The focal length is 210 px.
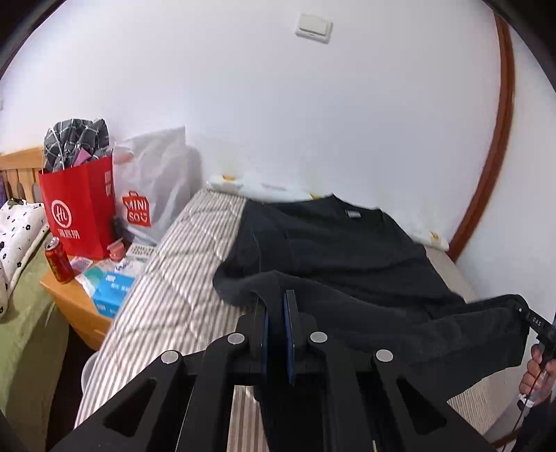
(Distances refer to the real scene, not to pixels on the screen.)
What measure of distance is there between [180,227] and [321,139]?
16.66 inches

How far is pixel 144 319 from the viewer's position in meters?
0.22

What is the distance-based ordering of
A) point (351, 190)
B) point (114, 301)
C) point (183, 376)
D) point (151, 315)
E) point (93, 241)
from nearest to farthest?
point (183, 376)
point (151, 315)
point (114, 301)
point (93, 241)
point (351, 190)

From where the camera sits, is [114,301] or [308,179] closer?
[114,301]

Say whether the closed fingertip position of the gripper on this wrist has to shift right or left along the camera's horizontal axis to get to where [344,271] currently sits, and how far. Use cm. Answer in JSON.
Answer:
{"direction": "right", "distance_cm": 12.6}

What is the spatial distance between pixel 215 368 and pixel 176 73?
0.66 meters

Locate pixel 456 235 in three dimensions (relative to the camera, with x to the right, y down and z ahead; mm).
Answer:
(772, -20, 665)

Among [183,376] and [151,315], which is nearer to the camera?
[183,376]

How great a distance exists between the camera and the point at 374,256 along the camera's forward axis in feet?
1.40

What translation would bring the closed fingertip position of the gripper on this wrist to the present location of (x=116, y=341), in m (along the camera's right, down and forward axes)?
(-0.190, 0.087, 0.052)

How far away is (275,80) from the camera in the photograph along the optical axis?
43.8 centimetres

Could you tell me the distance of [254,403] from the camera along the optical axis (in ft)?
0.59

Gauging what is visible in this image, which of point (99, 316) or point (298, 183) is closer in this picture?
point (99, 316)

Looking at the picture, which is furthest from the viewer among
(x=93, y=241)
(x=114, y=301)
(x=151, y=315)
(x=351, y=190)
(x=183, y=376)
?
(x=351, y=190)

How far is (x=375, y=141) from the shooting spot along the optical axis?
51.9cm

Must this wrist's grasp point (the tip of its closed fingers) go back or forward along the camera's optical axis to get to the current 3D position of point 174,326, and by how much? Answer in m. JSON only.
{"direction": "forward", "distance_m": 0.100}

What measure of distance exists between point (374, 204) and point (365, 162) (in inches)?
5.72

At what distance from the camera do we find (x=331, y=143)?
0.53m

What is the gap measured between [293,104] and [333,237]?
1.176 ft

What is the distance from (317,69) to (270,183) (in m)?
0.36

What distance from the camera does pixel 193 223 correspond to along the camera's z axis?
41.8 centimetres

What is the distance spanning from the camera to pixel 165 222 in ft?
1.70

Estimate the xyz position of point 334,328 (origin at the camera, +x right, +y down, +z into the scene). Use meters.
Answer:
(0.065, 0.096, 0.212)

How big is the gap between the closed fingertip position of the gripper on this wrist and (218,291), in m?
0.18

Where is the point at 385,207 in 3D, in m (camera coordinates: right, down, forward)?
(0.365, -0.109, 0.630)

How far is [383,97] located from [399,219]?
0.41 metres

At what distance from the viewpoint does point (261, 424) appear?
160 millimetres
